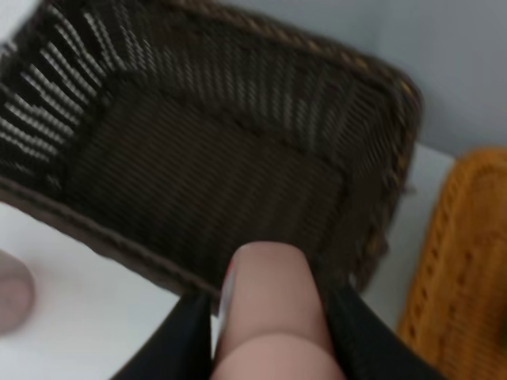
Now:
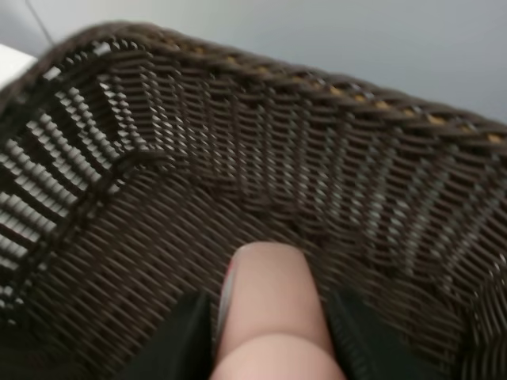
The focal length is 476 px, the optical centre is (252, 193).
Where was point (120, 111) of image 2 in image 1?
[102, 39]
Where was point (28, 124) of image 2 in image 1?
[40, 50]
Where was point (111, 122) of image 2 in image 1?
[97, 48]
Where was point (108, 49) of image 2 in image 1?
out of view
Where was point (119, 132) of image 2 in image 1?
[104, 56]
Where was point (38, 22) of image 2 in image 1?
out of view
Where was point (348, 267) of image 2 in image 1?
[276, 149]
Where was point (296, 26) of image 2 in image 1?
out of view
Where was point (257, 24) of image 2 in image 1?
out of view
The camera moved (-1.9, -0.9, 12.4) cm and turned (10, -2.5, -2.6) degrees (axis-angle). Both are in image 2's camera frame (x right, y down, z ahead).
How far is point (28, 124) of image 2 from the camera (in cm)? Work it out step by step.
Same point in image 1: (40, 50)
Lens distortion: small
Corrected for the turn = (40, 50) rotated by (-10, 2.5, 2.6) degrees = (76, 130)
Parallax in x = 76 − 28 = 48 px
Pixels from centre = 76 − 252 = -176 px
Depth = (focal length × move right − pixels from centre × move ahead) ÷ parallax = (476 × (-1.9) − (-176) × 12.4) ÷ 48 = (-904.4 − (-2182.4)) ÷ 48 = 1278 ÷ 48 = 26.6 cm
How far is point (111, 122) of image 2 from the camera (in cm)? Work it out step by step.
Same point in image 1: (97, 48)
Lens distortion: small
Corrected for the turn = (97, 48) rotated by (-10, 2.5, 2.6) degrees = (130, 130)
Parallax in x = 130 − 111 = 19 px
Pixels from centre = 130 − 252 = -122 px
Depth = (focal length × move right − pixels from centre × move ahead) ÷ parallax = (476 × (-1.9) − (-122) × 12.4) ÷ 19 = (-904.4 − (-1512.8)) ÷ 19 = 608.4 ÷ 19 = 32.0 cm
